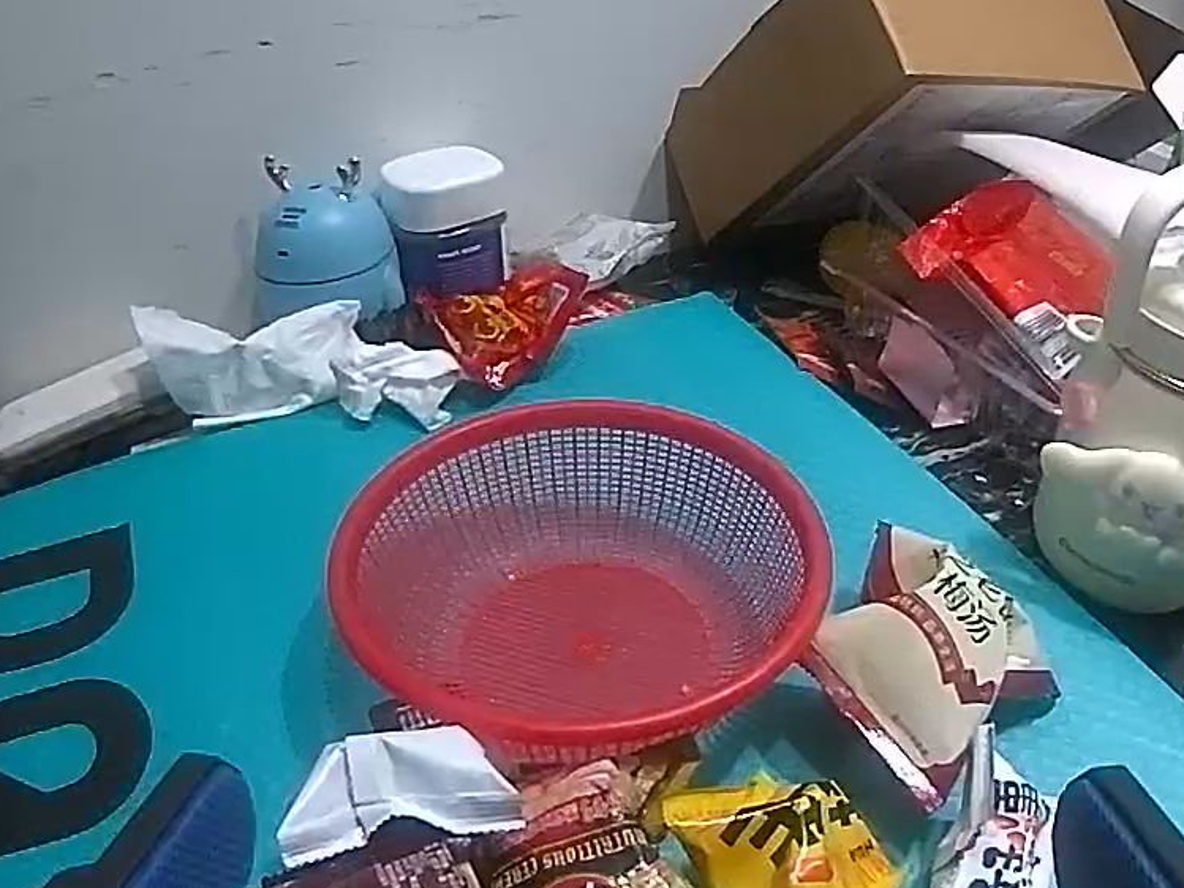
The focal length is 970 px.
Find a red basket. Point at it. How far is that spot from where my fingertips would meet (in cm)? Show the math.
Where the fingertips would meet: pixel (641, 740), depth ≈ 13.1 cm
Red basket: pixel (555, 577), depth ≈ 41.3 cm
Forward = object depth - fingertip depth = 41.3 - 13.1 = 28.2 cm
Right of the fingertips ≈ -3.7 cm
Down from the fingertips ≈ 0.4 cm
Straight-line distance = √(forward² + right² + down²) = √(28.2² + (-3.7)² + 0.4²) = 28.4 cm
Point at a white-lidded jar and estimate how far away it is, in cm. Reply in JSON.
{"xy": [441, 199], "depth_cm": 53.2}
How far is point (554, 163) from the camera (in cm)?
62.2
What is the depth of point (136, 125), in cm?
47.0
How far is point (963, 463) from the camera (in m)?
0.489
